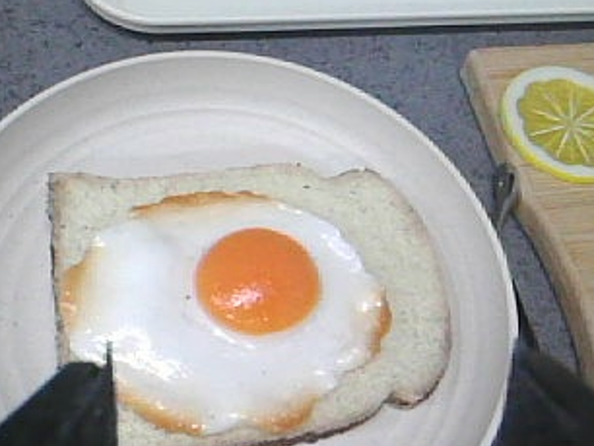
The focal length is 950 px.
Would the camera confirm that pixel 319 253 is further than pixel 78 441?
Yes

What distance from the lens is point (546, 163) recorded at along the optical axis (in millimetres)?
380

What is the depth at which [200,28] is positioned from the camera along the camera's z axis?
40.2 cm

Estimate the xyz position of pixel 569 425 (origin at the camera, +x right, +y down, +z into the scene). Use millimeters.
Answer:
(27, 20, 94)

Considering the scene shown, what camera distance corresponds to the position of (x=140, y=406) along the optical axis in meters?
0.292

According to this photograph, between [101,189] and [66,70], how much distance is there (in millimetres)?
77

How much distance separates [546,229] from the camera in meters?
0.369

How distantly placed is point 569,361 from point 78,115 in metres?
0.204

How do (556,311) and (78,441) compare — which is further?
(556,311)

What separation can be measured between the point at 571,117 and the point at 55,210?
214mm

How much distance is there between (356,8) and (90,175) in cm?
16.0

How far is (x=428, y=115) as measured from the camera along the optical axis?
1.347 ft

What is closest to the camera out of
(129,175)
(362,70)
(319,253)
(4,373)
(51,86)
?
(4,373)

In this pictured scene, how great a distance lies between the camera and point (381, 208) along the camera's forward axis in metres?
0.352

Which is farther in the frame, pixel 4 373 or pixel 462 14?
pixel 462 14

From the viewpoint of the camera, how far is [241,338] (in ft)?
1.011

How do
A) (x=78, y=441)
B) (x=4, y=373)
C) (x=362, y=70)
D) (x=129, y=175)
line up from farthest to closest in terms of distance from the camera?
1. (x=362, y=70)
2. (x=129, y=175)
3. (x=4, y=373)
4. (x=78, y=441)

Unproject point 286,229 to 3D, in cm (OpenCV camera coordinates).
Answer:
(-0.4, 0.2, 33.2)

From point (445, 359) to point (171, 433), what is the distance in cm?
9.6

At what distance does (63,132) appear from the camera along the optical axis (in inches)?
13.84

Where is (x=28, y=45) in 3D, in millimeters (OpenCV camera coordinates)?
(-110, -73, 390)

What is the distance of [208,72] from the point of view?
371 millimetres

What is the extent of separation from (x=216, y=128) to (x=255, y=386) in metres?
0.116
